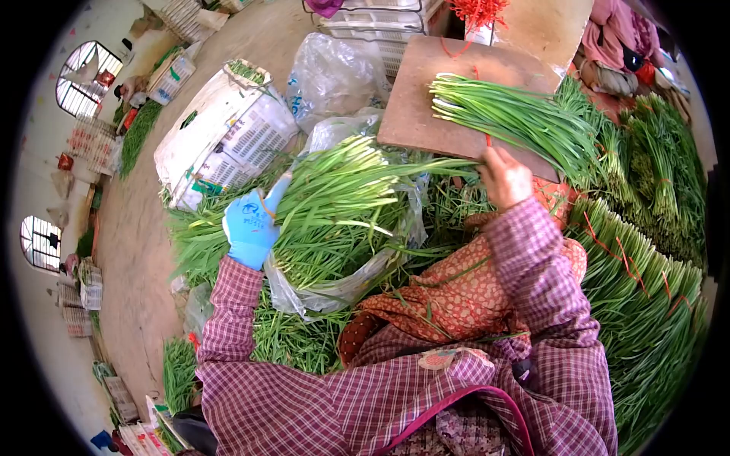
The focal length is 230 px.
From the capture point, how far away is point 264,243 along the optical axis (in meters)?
0.32

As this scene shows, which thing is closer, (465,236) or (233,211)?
(233,211)

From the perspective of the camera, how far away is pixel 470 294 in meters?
0.37

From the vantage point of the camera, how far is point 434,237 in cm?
62.4

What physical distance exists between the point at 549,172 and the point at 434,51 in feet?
1.42

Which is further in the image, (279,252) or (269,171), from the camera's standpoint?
(269,171)

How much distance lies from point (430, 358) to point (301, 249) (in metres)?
0.43

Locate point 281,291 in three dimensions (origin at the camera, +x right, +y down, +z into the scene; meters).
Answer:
(-0.240, 0.191, 0.599)

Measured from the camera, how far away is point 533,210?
272 mm

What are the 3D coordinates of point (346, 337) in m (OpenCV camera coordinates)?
(-0.048, 0.259, 0.483)

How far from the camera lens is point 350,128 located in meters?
0.51

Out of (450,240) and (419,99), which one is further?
(450,240)

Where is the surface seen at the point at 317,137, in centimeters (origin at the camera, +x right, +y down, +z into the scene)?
(-12.3, -21.1, 54.2)

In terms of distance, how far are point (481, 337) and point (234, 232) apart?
464mm

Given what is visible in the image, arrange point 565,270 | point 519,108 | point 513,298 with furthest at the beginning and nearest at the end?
point 519,108
point 513,298
point 565,270

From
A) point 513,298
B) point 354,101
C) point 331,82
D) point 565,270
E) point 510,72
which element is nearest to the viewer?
point 565,270

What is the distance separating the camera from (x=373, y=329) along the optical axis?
0.49 m

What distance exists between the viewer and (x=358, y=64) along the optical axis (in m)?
0.75

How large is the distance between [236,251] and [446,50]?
0.69 meters

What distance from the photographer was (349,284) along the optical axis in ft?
1.94

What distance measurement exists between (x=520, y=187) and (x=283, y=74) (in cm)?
139.2

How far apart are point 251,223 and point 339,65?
0.75 metres

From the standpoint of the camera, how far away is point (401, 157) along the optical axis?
58.7 centimetres
